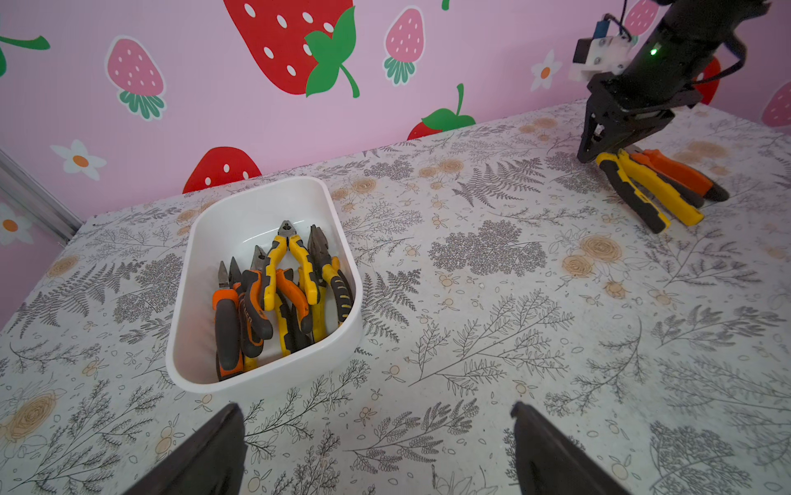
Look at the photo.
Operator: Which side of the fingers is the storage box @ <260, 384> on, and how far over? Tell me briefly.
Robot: From here, 9.6 centimetres left.
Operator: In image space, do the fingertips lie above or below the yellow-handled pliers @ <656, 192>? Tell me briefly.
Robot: In the camera image, the fingertips are below the yellow-handled pliers @ <656, 192>.
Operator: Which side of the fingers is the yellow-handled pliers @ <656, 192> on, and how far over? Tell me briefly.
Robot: From here, 32.6 centimetres right.
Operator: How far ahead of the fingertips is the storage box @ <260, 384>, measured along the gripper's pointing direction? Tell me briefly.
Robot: 8.5 centimetres from the fingertips.
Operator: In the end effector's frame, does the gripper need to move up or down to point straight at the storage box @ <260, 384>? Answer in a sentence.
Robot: Go down.
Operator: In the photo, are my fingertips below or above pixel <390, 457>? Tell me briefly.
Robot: In the photo, the fingertips are above pixel <390, 457>.
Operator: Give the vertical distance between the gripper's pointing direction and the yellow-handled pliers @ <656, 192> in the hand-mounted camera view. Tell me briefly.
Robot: About 0.2 centimetres up.
